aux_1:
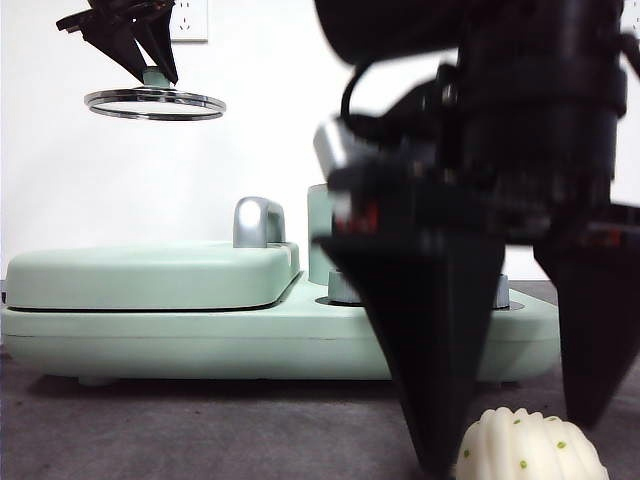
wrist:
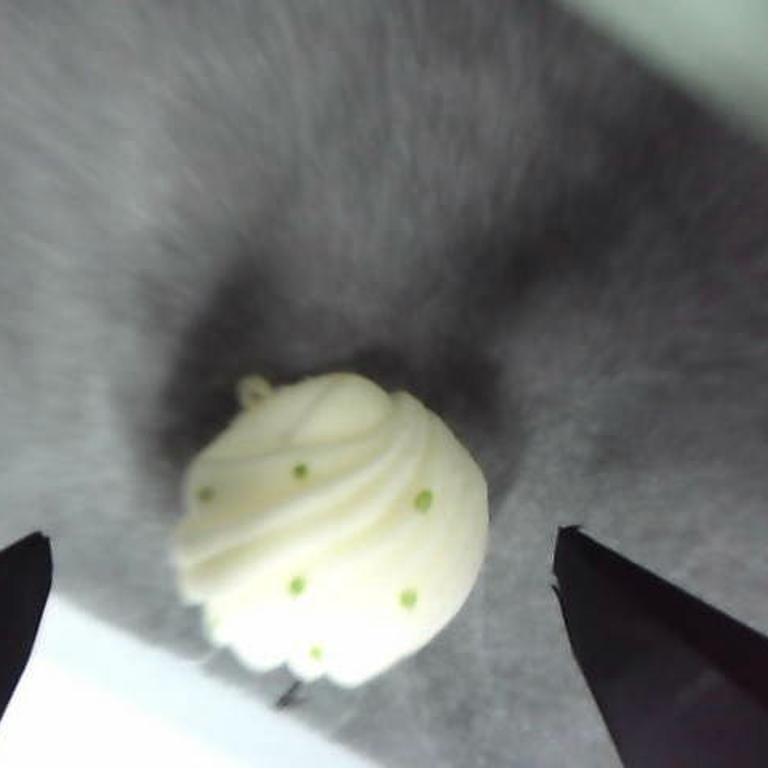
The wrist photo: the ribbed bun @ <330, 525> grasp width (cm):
5.6
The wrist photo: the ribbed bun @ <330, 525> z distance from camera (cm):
12.0
